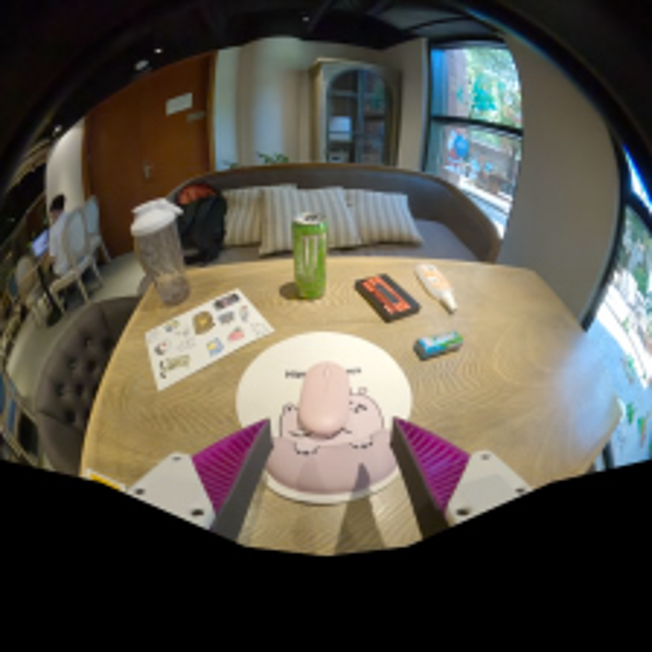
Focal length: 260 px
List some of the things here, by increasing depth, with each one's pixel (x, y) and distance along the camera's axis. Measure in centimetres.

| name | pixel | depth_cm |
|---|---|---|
| pink computer mouse | [324, 397] | 31.1 |
| round white mouse pad | [272, 382] | 33.4 |
| clear plastic bottle | [158, 251] | 37.1 |
| green drink can | [309, 228] | 37.7 |
| sticker sheet | [208, 333] | 40.3 |
| black and red cassette | [385, 298] | 45.3 |
| white orange glue bottle | [432, 277] | 49.8 |
| black backpack | [202, 234] | 103.4 |
| striped pillow | [280, 208] | 111.0 |
| striped pillow | [382, 216] | 113.5 |
| striped pillow | [243, 225] | 114.7 |
| grey sofa | [449, 225] | 127.1 |

